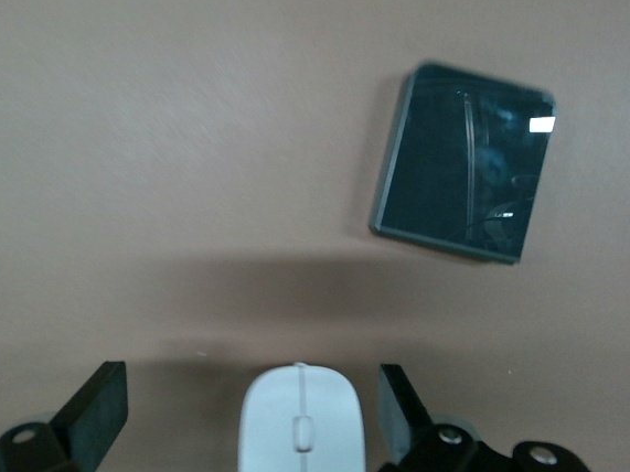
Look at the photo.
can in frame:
nope
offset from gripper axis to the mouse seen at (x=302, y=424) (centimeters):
2 right and 3 down
